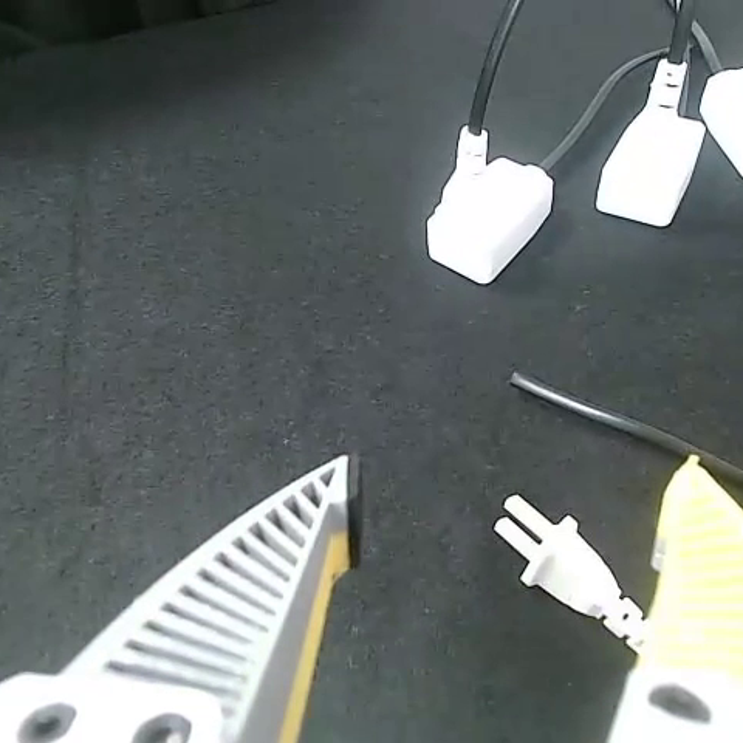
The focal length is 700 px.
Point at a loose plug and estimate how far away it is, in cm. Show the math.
Location: (562, 562)
Edge pixels: (497, 520), (635, 602)
Size in pixels = sqrt((635 - 497)**2 + (602 - 520)**2) = 161 px
Physical size ~ 4.3 cm
Depth = focal length * physical size / size in pixels = 700 * 4.3 / 161 = 18.7 cm
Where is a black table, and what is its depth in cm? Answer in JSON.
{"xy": [146, 232], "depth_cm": 30.0}
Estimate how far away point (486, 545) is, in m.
0.210
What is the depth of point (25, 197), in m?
0.321
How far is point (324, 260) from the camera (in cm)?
28.1
